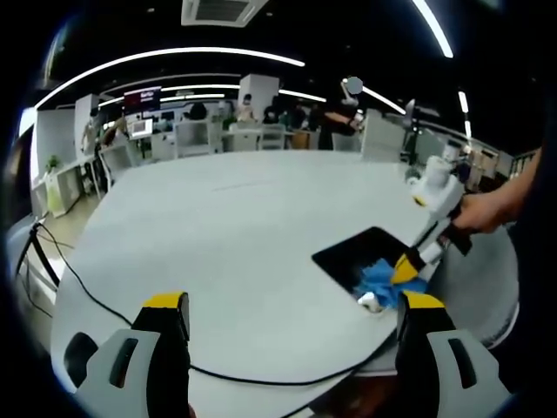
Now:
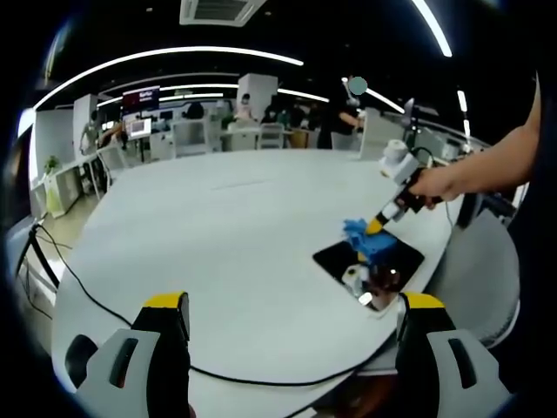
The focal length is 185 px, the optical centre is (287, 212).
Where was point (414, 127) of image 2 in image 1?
[415, 128]
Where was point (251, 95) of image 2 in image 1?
[253, 96]
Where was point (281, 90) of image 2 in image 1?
[282, 91]
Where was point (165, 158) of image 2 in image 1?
[167, 158]
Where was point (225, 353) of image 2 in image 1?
[226, 352]
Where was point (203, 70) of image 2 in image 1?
[204, 71]
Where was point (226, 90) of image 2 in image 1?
[228, 90]
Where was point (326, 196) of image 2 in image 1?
[327, 197]
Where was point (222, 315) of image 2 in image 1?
[222, 315]
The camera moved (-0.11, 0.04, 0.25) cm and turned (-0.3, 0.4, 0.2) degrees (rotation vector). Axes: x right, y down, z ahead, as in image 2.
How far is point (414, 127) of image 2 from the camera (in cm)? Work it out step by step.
Same point in image 1: (415, 128)
Lens distortion: too large to triangulate
Depth by eye: about 167.5 cm
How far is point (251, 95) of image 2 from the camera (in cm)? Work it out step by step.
Same point in image 1: (253, 96)
Lens distortion: too large to triangulate
Depth by eye: about 302.3 cm
